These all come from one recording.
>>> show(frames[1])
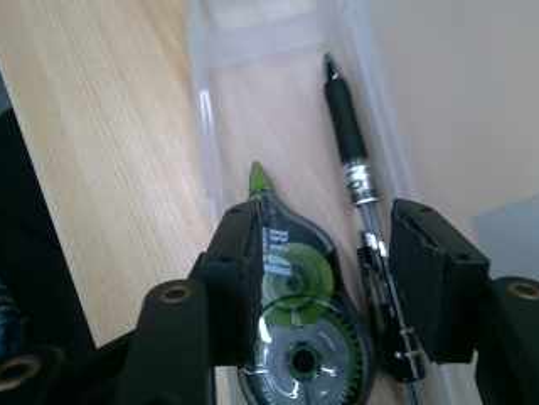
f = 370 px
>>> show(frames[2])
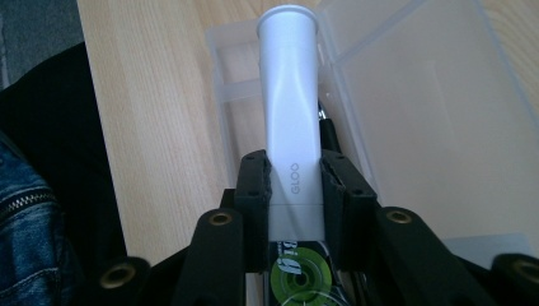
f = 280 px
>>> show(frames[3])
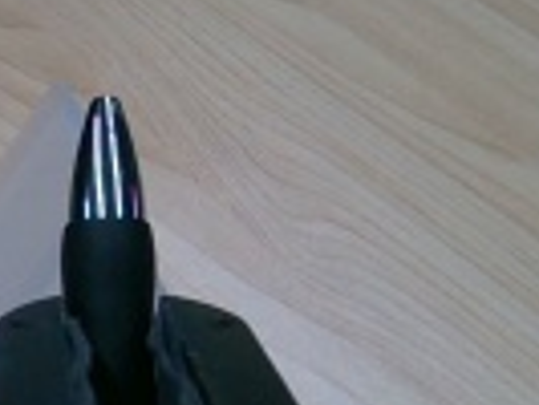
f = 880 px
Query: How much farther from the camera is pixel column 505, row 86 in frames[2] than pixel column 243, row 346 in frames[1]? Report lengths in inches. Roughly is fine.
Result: 4
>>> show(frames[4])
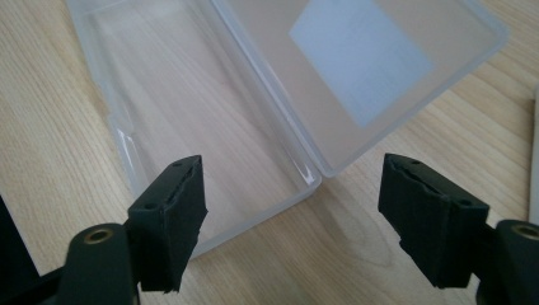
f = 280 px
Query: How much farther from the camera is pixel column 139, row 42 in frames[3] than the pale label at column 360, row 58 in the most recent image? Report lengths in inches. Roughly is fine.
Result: 8
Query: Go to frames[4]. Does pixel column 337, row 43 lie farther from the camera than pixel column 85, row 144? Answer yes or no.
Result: yes
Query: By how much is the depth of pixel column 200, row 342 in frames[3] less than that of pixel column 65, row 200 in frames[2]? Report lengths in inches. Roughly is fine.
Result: 5
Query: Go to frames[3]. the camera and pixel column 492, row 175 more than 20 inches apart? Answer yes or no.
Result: no
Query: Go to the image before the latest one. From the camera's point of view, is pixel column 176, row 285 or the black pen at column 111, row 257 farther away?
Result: pixel column 176, row 285
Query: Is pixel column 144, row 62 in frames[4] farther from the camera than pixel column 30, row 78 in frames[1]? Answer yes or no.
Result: no
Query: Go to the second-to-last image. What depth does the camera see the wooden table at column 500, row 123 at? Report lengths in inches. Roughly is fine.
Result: 14
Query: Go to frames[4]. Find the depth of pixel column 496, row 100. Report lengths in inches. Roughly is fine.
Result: 6
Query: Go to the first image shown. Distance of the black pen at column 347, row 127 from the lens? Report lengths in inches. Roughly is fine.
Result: 6
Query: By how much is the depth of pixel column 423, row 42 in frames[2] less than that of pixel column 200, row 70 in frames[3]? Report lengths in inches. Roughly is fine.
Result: 6
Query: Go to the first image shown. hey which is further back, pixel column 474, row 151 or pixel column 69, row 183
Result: pixel column 69, row 183
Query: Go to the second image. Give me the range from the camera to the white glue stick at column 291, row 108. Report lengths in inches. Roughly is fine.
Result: 4
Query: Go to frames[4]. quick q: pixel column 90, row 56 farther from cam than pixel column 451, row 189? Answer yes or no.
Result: yes
